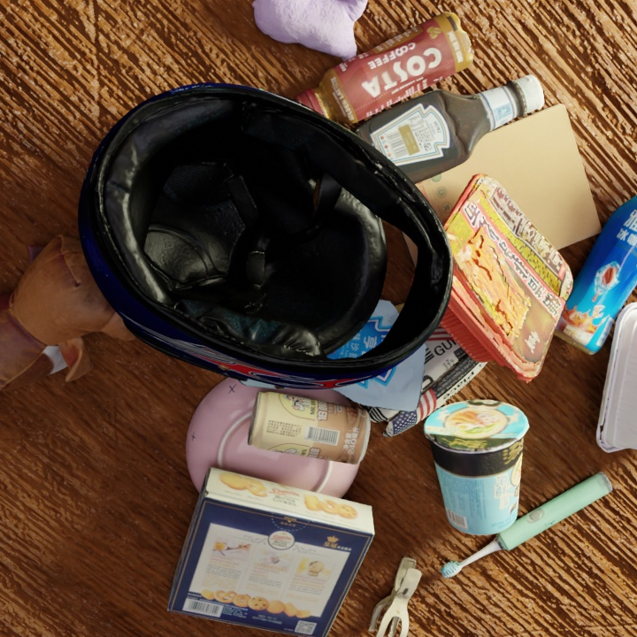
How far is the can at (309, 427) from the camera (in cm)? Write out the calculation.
Opposite edges: (252, 417), (368, 438)
Physical size: about 12.0 cm
Apparent size = sqrt((368 - 252)^2 + (438 - 417)^2) = 118 px
Focal length: about 810 px
Depth = focal length * physical size / apparent size = 810 * 12.0 / 118 = 82.4 cm
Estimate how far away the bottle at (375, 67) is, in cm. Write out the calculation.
Opposite edges: (314, 110), (467, 33)
Physical size: about 16.7 cm
Apparent size = sqrt((467 - 314)^2 + (110 - 33)^2) = 171 px
Depth = focal length * physical size / apparent size = 810 * 16.7 / 171 = 79.1 cm
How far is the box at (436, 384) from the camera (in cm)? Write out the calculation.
Opposite edges: (461, 347), (384, 436)
Physical size: about 12.7 cm
Apparent size = sqrt((461 - 384)^2 + (436 - 347)^2) = 118 px
Depth = focal length * physical size / apparent size = 810 * 12.7 / 118 = 87.2 cm
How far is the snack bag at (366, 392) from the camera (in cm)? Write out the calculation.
Opposite edges: (246, 379), (410, 409)
Physical size: about 17.2 cm
Apparent size = sqrt((410 - 246)^2 + (409 - 379)^2) = 167 px
Depth = focal length * physical size / apparent size = 810 * 17.2 / 167 = 83.4 cm
